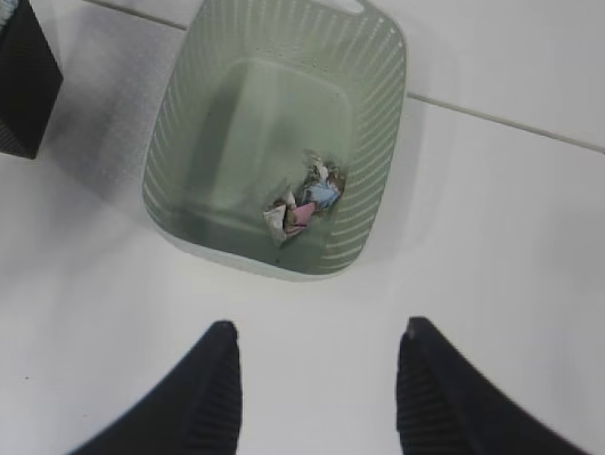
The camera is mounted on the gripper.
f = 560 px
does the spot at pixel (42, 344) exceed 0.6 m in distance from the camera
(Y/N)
N
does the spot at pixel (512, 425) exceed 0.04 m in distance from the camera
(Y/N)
Y
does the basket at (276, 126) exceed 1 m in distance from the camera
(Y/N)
N
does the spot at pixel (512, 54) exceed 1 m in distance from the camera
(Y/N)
N
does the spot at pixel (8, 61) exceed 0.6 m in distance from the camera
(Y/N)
N
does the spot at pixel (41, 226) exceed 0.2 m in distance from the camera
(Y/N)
Y
